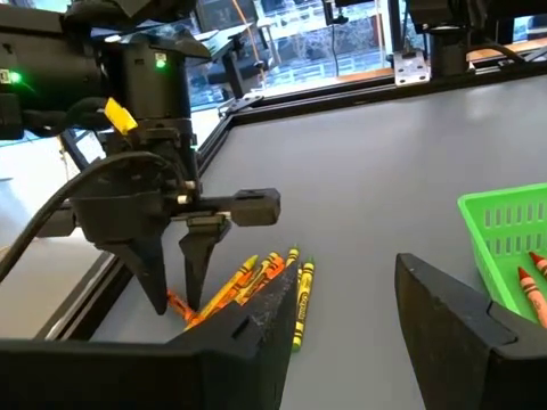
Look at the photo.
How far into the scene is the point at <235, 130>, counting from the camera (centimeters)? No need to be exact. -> 63 cm
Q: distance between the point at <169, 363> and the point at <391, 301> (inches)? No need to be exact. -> 10 in
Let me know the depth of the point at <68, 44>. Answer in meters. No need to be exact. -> 0.23 m
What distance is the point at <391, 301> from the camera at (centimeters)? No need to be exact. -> 27 cm
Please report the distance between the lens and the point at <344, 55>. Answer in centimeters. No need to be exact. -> 308 cm
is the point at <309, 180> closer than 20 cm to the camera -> no
